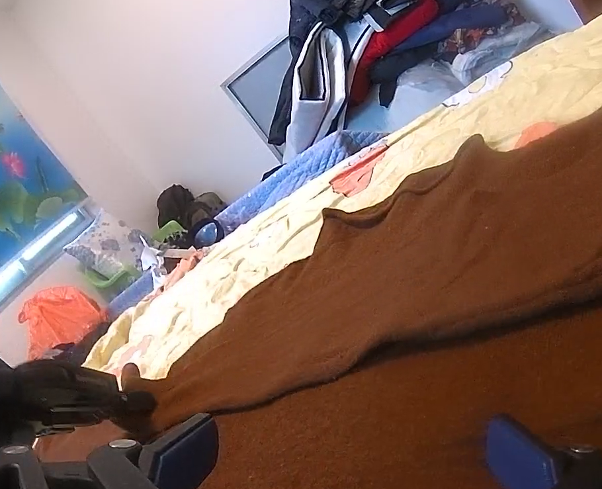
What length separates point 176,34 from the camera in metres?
2.608

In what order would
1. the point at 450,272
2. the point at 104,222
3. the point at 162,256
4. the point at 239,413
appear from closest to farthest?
the point at 450,272 → the point at 239,413 → the point at 162,256 → the point at 104,222

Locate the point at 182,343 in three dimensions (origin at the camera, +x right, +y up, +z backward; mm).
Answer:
(-129, -103, -514)

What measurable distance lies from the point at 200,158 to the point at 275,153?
53.4 cm

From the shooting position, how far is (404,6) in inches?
68.07

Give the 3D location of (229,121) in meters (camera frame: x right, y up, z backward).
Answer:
(-0.426, 0.722, -2.818)

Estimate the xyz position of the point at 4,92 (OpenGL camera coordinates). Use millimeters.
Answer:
(-1860, 994, -2581)

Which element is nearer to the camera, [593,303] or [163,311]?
[593,303]

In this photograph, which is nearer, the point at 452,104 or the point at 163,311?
the point at 452,104

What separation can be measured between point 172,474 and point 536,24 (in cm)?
217.4

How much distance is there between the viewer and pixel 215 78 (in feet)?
8.841

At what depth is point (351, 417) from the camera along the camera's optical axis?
0.201 meters

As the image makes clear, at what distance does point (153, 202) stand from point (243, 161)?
686 mm

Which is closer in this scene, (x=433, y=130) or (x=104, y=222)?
(x=433, y=130)

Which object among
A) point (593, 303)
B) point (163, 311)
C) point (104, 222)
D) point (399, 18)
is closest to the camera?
point (593, 303)

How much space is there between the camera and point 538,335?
160 mm

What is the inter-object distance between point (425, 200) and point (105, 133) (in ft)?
10.279

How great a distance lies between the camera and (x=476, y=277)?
22.0 cm

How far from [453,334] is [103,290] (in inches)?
100.46

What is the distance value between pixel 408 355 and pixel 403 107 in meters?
1.793

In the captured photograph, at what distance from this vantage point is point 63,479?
77 mm

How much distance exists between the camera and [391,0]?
173.2 centimetres

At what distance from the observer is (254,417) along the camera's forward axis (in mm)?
262
